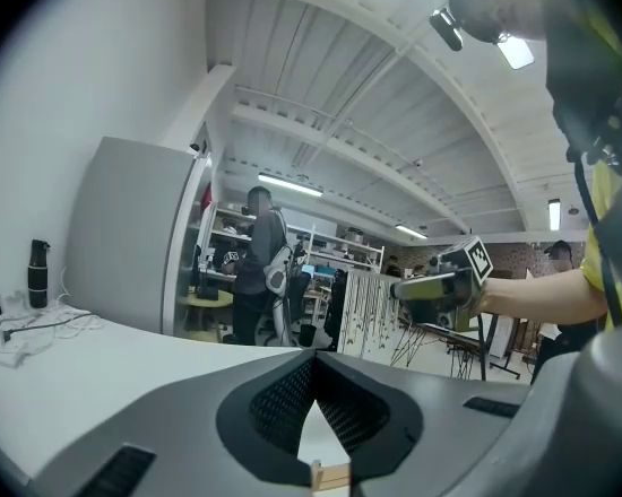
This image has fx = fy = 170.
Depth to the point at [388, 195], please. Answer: About 3.46 m.
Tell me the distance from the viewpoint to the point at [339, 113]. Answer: About 1.80 m.
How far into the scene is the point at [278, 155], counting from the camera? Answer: About 2.93 m.
